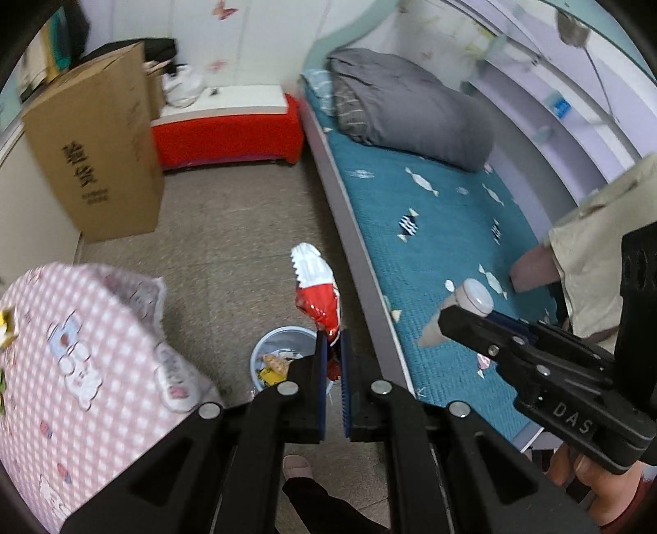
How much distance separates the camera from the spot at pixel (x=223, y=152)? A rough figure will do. Maybe 112 cm.
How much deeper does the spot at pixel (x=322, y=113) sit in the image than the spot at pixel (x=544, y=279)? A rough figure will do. Approximately 37 cm.
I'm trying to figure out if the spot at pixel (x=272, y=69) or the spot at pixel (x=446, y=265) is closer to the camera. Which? Looks like the spot at pixel (x=446, y=265).
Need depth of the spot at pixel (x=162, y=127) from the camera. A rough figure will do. Roughly 84 cm.
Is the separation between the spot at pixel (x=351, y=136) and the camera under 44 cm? No
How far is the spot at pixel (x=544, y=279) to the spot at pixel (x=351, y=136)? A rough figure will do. About 94 cm.
